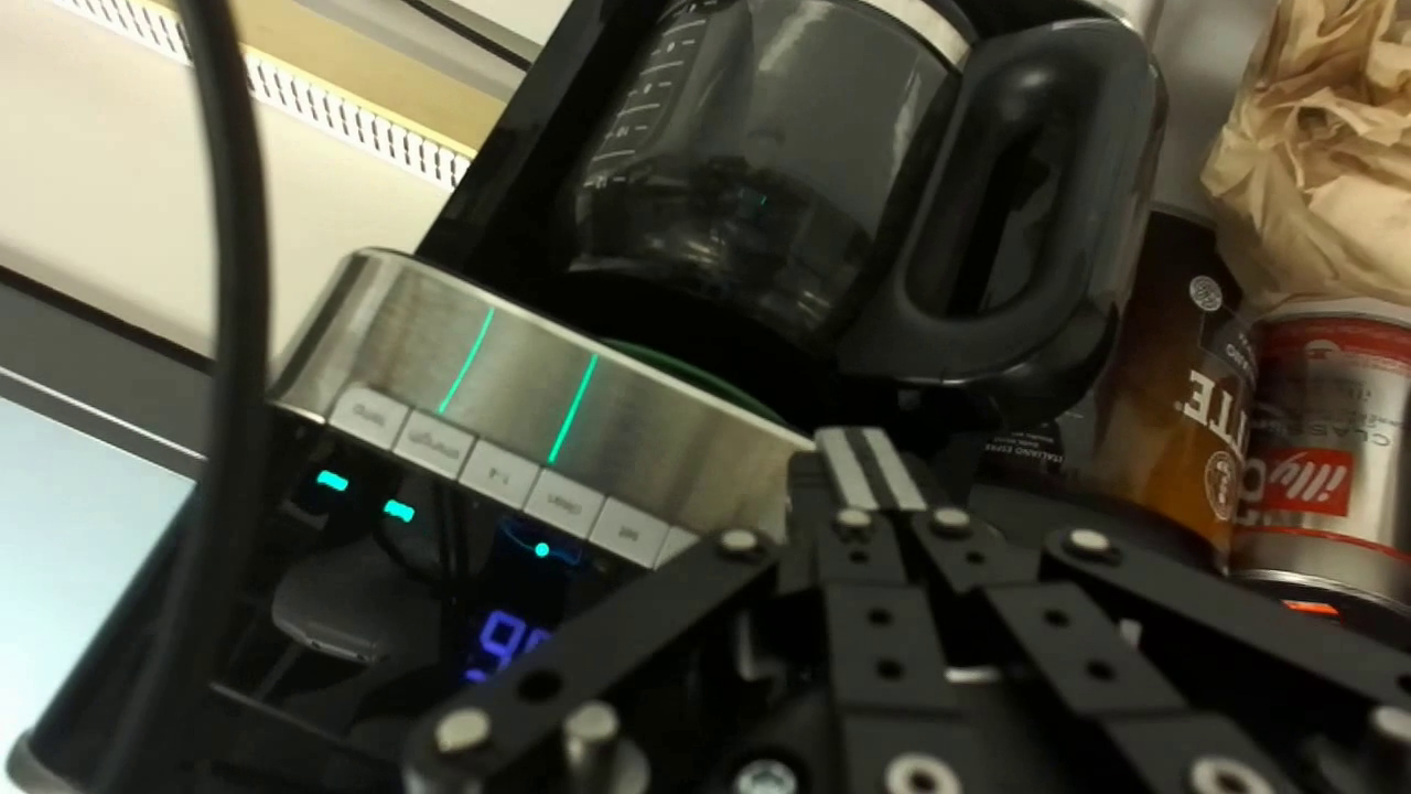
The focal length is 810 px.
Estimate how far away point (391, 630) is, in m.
0.173
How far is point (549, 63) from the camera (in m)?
0.300
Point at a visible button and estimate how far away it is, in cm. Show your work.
Location: (502, 478)
Edges: (467, 459), (530, 489)
Size in the image = sqrt((530 - 467)^2 + (489 - 459)^2) = 70 px
True size: about 1.6 cm
Depth = focal length * true size / size in the image = 810 * 1.6 / 70 = 18.5 cm
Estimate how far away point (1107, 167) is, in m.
0.216
